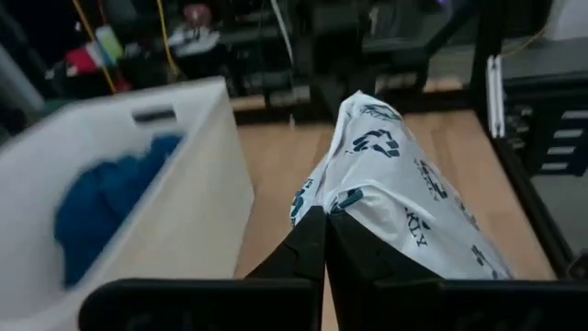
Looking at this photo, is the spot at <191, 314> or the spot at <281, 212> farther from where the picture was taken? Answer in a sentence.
The spot at <281, 212> is farther.
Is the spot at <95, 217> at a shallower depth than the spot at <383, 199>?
No.
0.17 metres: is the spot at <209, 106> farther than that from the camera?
Yes.
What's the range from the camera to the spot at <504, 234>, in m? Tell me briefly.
Roughly 0.392 metres.
